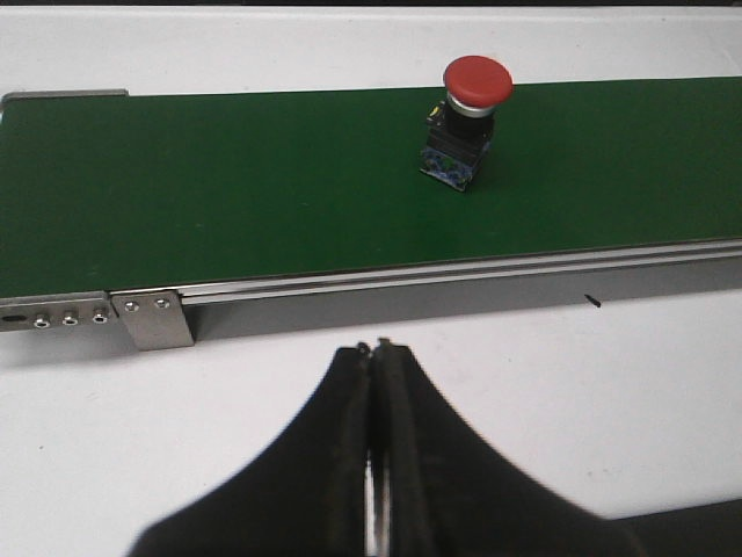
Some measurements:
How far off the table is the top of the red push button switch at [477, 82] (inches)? About 5.7 inches
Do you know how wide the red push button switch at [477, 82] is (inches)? About 1.4 inches
